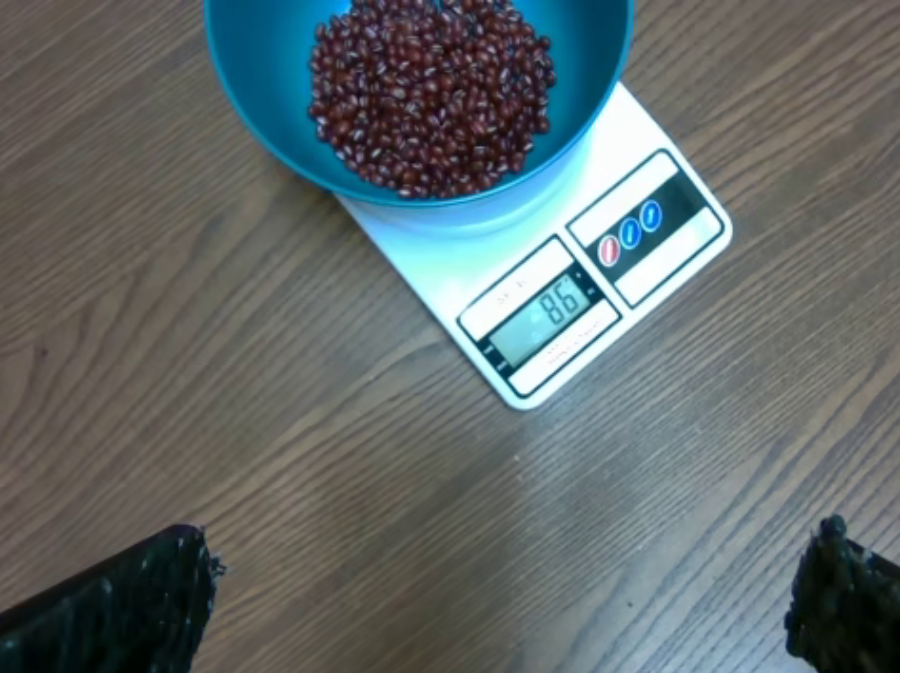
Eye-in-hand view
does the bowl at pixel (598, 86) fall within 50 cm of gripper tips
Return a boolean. True
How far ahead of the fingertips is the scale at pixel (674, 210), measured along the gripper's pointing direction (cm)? ~25 cm.
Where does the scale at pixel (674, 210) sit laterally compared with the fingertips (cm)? 8 cm right.
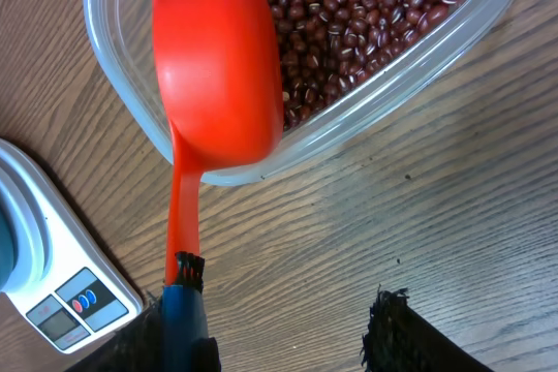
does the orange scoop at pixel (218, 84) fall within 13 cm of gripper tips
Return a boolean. True
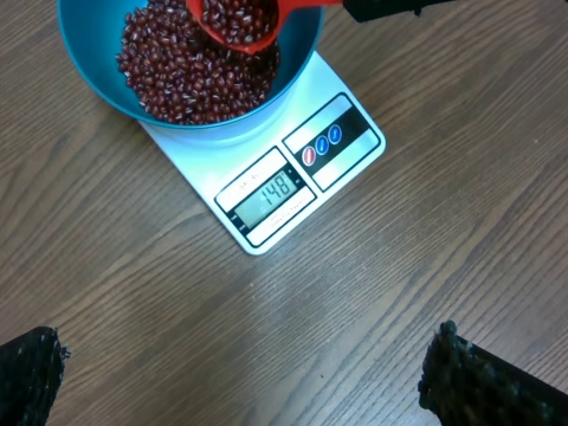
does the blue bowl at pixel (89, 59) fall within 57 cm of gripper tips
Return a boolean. True
